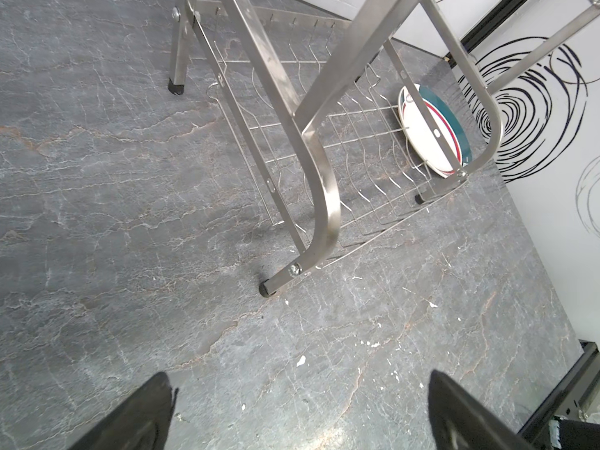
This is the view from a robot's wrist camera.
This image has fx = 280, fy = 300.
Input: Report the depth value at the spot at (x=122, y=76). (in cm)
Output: 28.2cm
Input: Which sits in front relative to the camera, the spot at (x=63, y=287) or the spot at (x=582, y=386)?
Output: the spot at (x=63, y=287)
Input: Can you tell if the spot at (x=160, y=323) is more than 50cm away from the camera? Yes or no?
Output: no
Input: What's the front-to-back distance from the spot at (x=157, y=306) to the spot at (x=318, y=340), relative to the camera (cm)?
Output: 5.8cm
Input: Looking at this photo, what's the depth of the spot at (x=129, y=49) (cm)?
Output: 29.6cm
